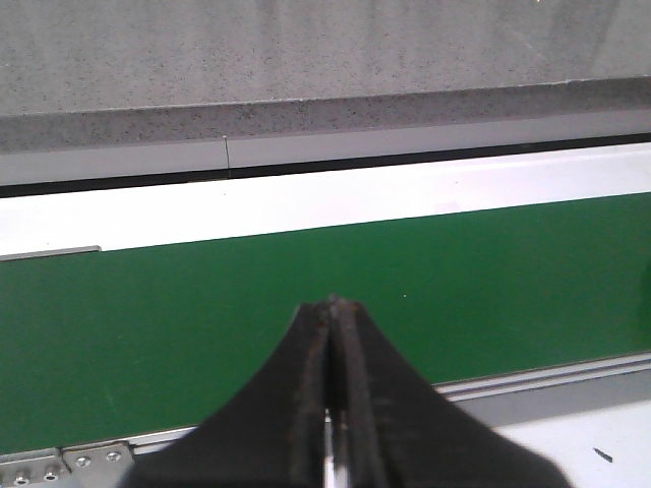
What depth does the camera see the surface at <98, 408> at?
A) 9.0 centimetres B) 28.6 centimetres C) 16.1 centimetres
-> B)
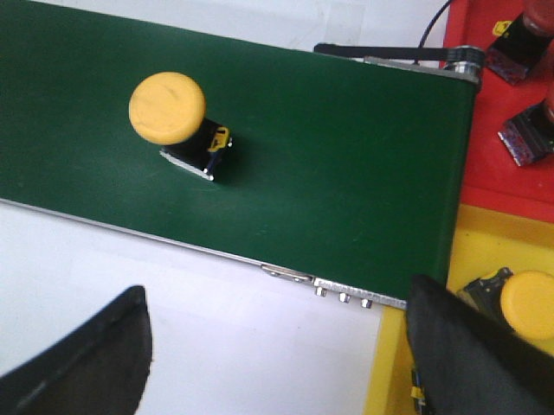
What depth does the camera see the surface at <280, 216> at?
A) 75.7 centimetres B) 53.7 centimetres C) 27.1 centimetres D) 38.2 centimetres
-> C)
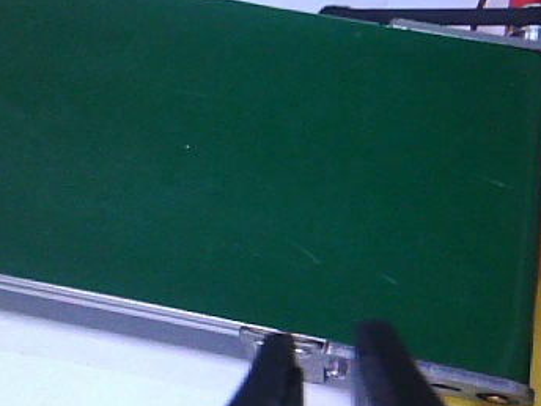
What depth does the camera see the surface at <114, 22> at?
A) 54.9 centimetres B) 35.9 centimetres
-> B)
